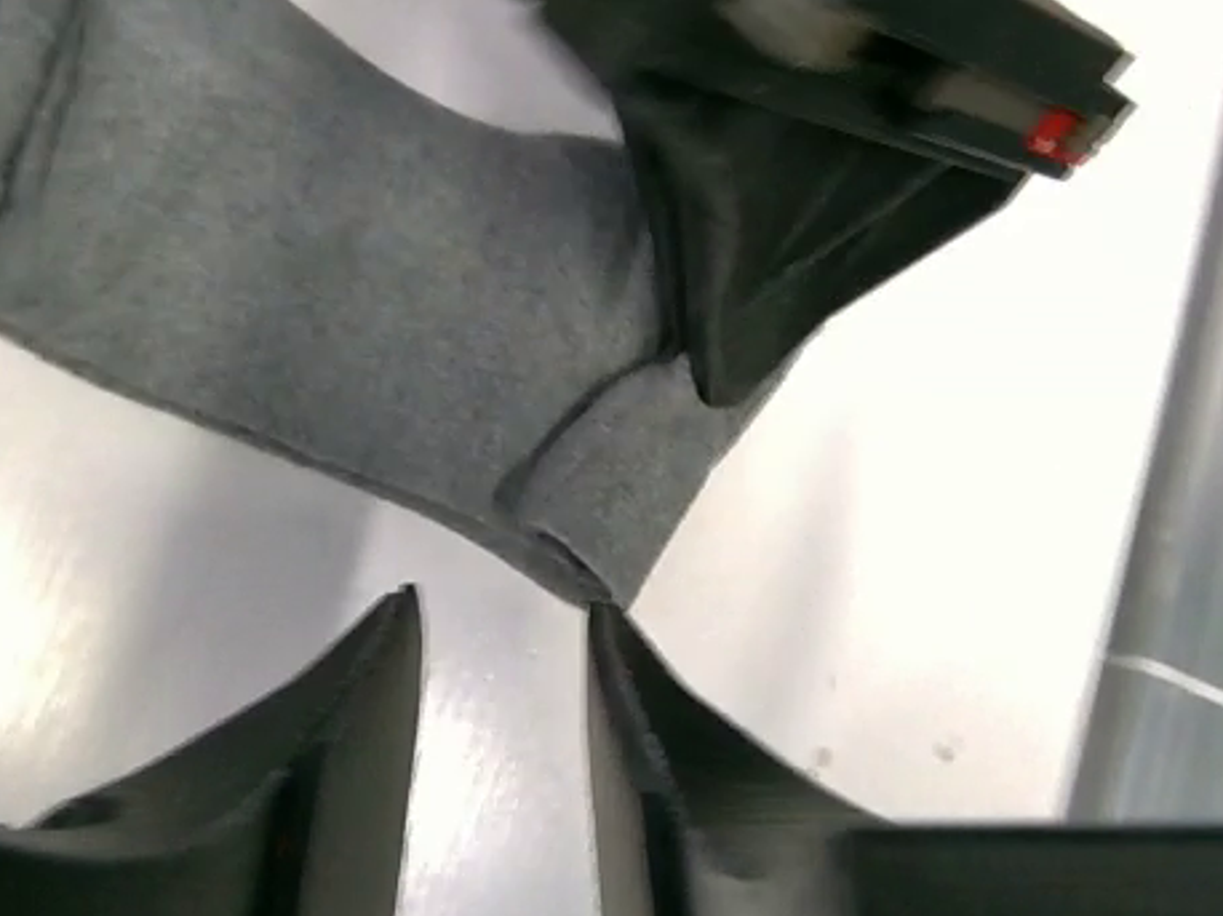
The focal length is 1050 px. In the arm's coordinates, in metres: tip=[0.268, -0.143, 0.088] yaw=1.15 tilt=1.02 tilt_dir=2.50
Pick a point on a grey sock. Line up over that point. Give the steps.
Grey sock: at (140, 166)
Where the gripper would land: (389, 611)
Error right in the picture ~ -0.055 m
Error up in the picture ~ 0.088 m
Picture right, in the arm's axes = (cos(yaw), sin(yaw)) = (cos(1.15), sin(1.15)) = (0.408, 0.913)
Picture up, in the arm's axes = (-sin(yaw), cos(yaw)) = (-0.913, 0.408)
Move = error right * picture right + error up * picture up = -0.055 * (0.408, 0.913) + 0.088 * (-0.913, 0.408) = (-0.103, -0.014) m
Goal = tip + move = (0.268, -0.143) + (-0.103, -0.014) = (0.165, -0.157) m
Distance to move = sqrt((-0.103)**2 + (-0.014)**2) = 0.104 m
Already lined up (within 0.02 m)? 0.104 >= 0.02, so no
